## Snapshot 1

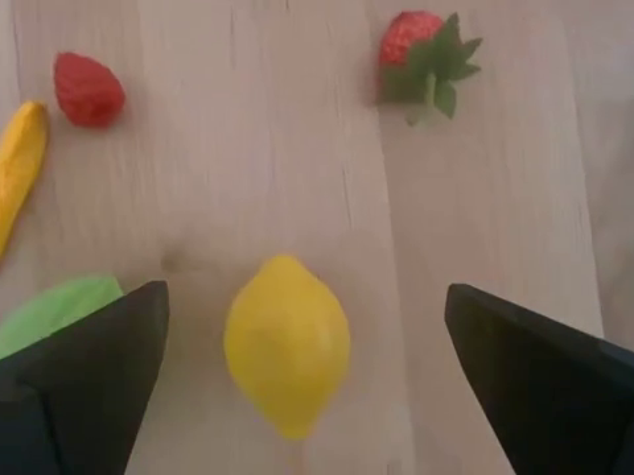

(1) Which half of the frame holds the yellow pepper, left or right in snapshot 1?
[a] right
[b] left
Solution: [b] left
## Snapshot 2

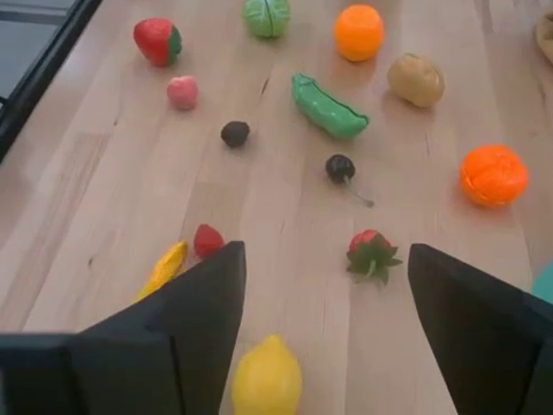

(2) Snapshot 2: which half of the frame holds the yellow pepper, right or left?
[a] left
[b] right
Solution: [a] left
